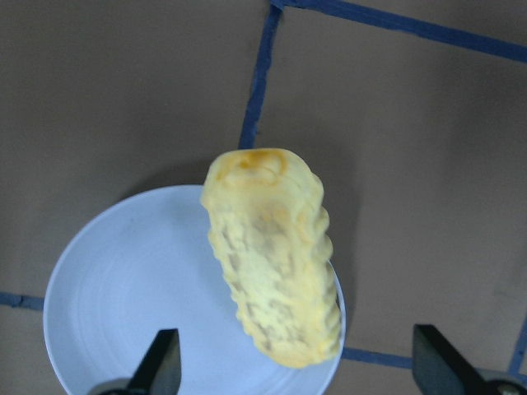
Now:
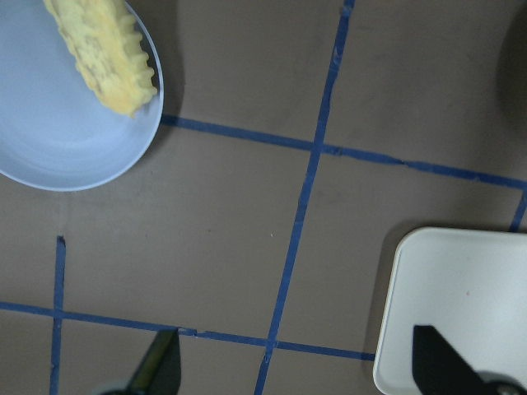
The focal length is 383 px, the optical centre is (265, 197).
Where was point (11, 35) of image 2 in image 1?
[142, 260]
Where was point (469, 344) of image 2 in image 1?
out of view
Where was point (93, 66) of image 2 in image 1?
[269, 327]
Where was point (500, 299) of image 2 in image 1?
out of view
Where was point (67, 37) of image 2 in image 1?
[238, 291]
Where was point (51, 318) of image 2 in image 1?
out of view
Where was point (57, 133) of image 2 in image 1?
[187, 372]
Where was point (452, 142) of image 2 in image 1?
out of view
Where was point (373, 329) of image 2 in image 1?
out of view
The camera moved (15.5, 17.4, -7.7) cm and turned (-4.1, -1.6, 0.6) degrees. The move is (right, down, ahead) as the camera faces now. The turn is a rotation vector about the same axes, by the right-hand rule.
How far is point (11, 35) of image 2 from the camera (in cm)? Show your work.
In image 1: (142, 260)
Lens distortion: small
Without the rotation = (142, 260) rotated by (4.1, 1.6, -0.6) degrees = (155, 233)
Shift in y = 233 - 35 = 198 px
Pixels from centre = 233 - 197 = 36 px
Depth = (focal length × move down - pixels from centre × move ahead) / shift = (383 × 17.4 - 36 × (-7.7)) / 198 = (6664.2 - (-277.2)) / 198 = 6941.4 / 198 = 35.1 cm
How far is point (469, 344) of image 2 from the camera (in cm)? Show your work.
In image 1: out of view, so can't triangulate
Estimated depth ≈ 46.1 cm
